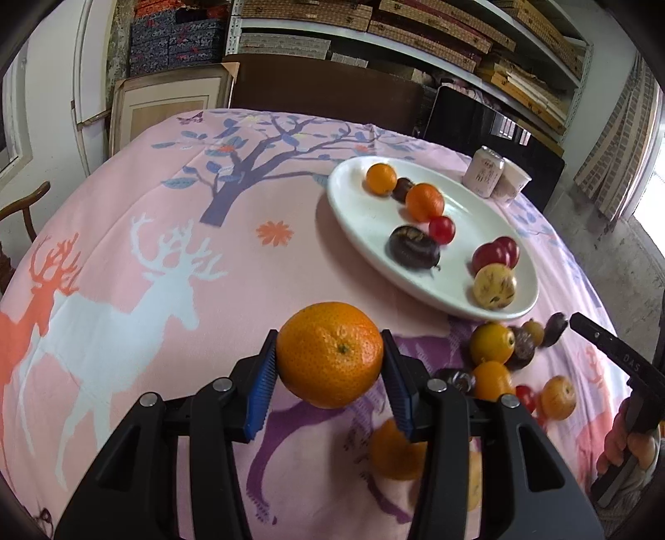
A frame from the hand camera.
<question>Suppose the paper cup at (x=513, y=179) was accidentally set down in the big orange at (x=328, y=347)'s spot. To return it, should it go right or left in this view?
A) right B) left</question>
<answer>A</answer>
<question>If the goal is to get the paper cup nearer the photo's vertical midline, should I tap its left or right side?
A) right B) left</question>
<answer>A</answer>
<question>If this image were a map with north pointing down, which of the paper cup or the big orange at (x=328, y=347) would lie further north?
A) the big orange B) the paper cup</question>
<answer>A</answer>
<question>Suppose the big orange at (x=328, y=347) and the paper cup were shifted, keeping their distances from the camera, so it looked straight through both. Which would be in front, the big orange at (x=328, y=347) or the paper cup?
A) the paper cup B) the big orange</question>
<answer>B</answer>
